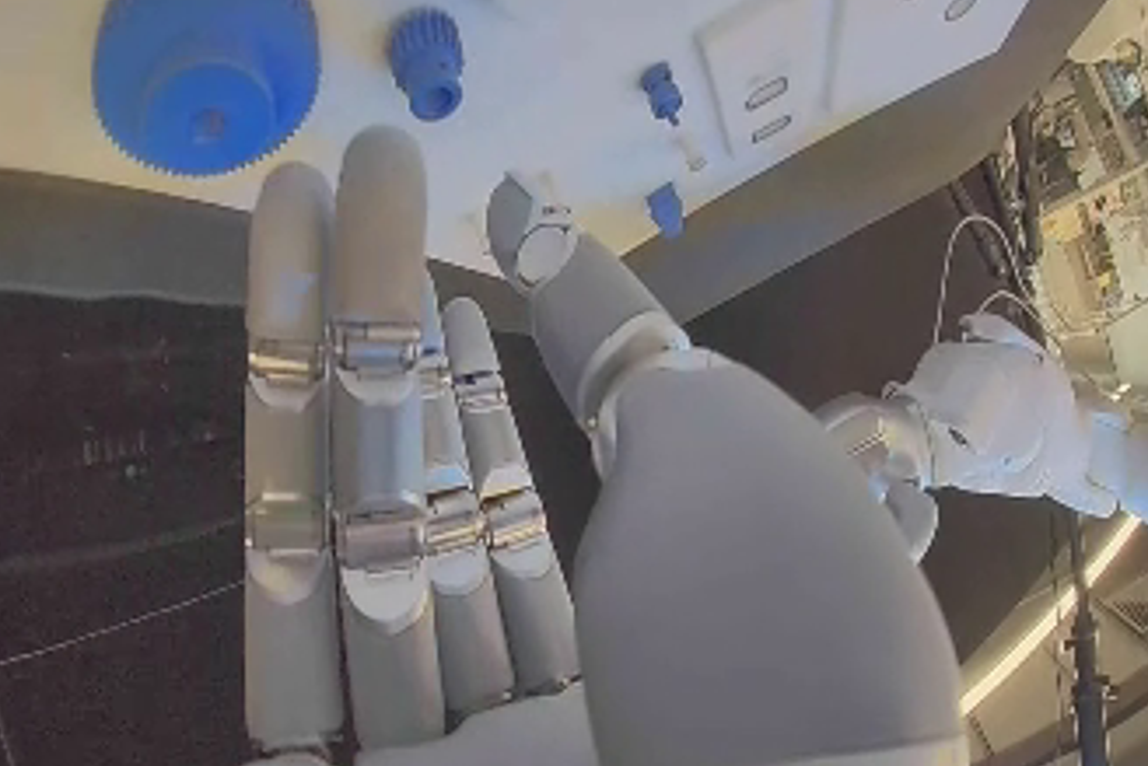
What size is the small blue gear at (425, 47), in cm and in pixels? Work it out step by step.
Physical size ≈ 2.8 cm
Edge pixels: (425, 8), (425, 120)
Size in pixels = 120 - 8 = 112 px
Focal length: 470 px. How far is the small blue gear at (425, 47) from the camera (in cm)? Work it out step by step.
Distance from the camera = focal length × physical size / size in pixels = 470 × 2.8 / 112 = 11.8 cm
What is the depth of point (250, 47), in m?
0.080
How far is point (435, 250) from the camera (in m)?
0.244
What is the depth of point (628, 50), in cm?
16.6
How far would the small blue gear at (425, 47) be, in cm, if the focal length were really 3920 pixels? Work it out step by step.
Distance from the camera = focal length × physical size / size in pixels = 3920 × 2.8 / 112 = 98.0 cm
